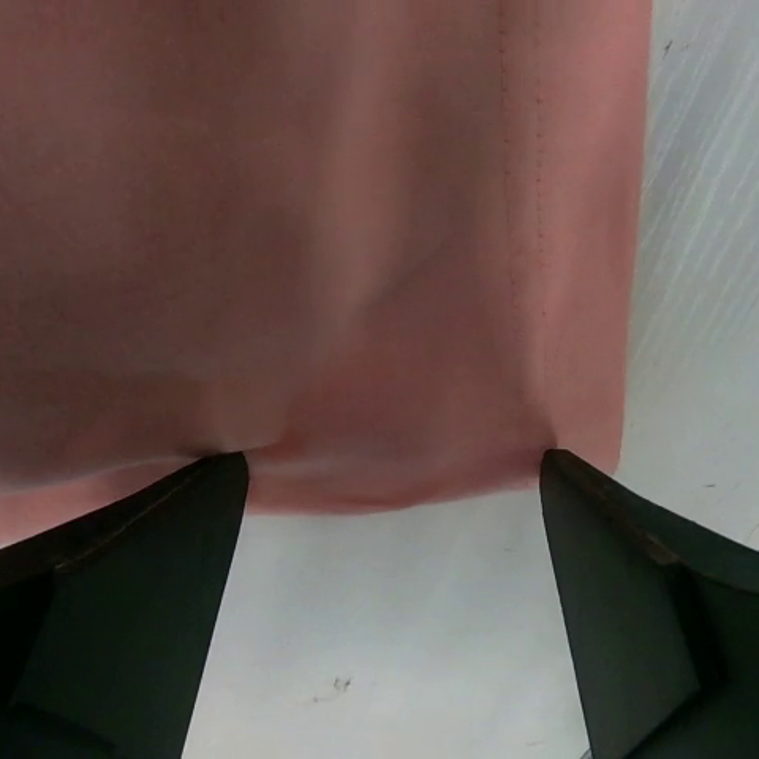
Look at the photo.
Q1. Where does the salmon-pink t-shirt located at [266, 237] sit laterally compared with the fingertips (centimeters)? Roughly is fine. Count left as positive.
A1. 2

Q2. Give me the range from the camera to the salmon-pink t-shirt located at [266, 237]. I need it in centimeters. Roughly is fine.
A2. 11

